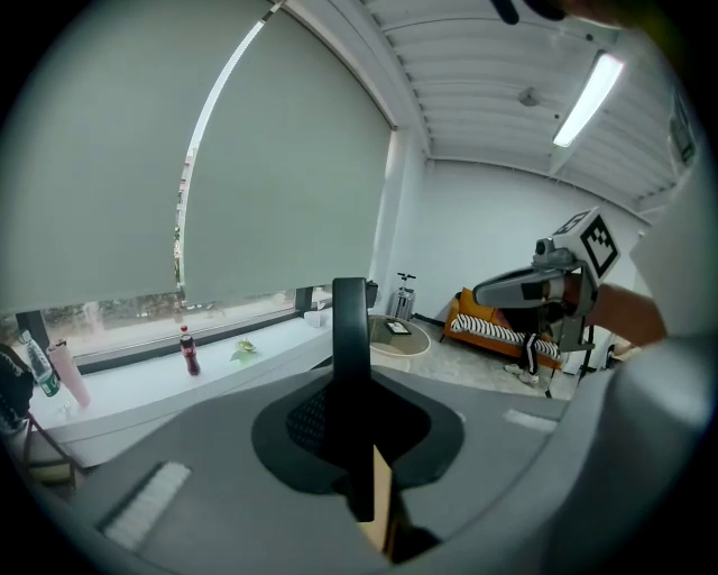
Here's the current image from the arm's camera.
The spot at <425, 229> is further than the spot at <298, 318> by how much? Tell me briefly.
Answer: Just about 123.2 cm.
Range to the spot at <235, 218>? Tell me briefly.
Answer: The spot at <235, 218> sits about 67.2 cm away.
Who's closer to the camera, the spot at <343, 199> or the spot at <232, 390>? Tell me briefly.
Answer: The spot at <232, 390>, it seems.
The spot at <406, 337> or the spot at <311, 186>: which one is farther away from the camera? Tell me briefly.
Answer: Farther: the spot at <406, 337>
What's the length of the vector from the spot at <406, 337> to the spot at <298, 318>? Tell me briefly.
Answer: roughly 84.6 cm
